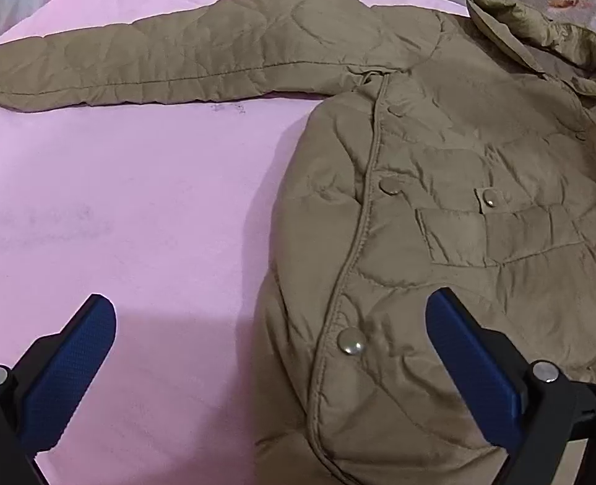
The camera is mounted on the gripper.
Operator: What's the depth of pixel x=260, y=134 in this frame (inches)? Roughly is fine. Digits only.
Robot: 11
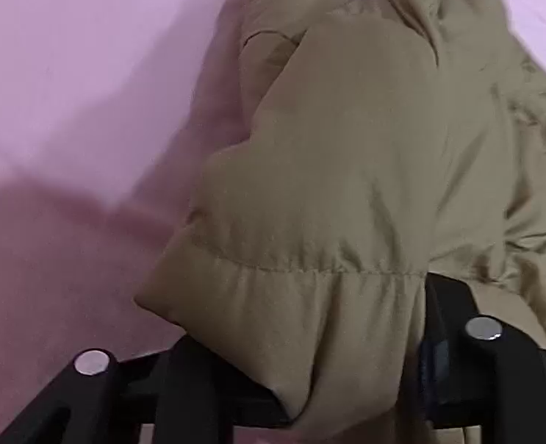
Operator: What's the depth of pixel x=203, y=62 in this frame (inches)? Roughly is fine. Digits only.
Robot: 9
